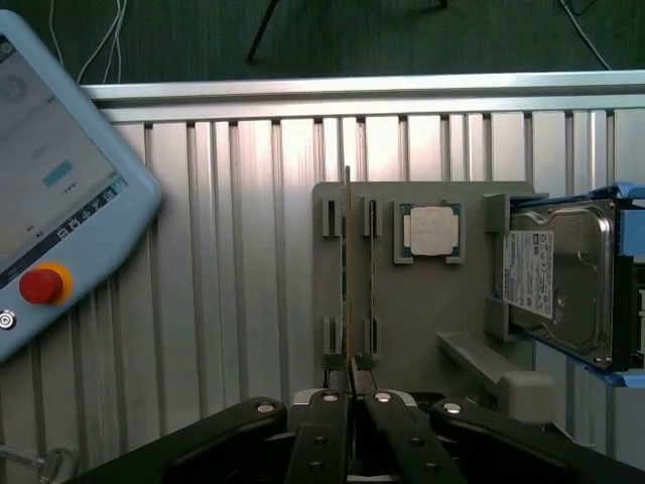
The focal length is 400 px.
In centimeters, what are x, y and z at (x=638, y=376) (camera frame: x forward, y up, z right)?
(21.8, -7.2, 17.6)

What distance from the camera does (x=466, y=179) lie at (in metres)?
0.38

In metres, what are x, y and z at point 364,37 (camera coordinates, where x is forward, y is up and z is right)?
(1.178, 0.625, 0.128)

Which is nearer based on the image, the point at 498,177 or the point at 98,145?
the point at 98,145

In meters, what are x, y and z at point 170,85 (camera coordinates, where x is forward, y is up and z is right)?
(0.370, 0.152, -0.141)

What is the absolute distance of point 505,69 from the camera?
1.19m

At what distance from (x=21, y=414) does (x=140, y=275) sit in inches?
6.98

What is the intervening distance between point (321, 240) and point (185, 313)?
0.15 m

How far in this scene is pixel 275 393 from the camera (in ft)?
1.25

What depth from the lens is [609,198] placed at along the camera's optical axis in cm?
23.0

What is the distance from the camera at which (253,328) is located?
0.38m

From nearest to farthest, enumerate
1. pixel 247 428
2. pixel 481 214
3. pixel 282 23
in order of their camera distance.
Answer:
pixel 247 428
pixel 481 214
pixel 282 23

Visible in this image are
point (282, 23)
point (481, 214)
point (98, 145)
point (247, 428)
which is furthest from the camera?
point (282, 23)

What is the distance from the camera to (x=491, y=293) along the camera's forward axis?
371 millimetres

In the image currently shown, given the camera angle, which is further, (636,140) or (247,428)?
(636,140)

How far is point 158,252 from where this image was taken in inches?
14.74

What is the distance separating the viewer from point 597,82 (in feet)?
1.23

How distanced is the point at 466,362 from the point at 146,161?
0.33 metres

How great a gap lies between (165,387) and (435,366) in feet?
0.85

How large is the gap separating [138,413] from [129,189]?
21.5 centimetres

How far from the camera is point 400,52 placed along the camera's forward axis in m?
1.18

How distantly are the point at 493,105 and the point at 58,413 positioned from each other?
51.0cm

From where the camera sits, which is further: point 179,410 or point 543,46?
point 543,46
